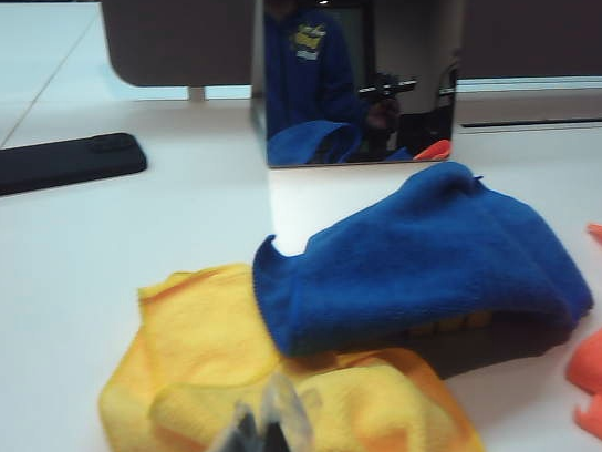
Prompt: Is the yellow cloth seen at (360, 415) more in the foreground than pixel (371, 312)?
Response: Yep.

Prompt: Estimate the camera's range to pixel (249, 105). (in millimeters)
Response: Somewhere near 662 mm.

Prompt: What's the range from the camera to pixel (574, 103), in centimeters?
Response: 70.9 cm or so.

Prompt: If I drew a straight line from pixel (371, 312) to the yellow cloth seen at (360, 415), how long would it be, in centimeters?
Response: Close to 5.2 cm.

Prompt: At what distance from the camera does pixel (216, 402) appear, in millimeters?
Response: About 205 mm from the camera.

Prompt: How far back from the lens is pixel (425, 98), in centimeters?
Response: Depth: 51.9 cm.

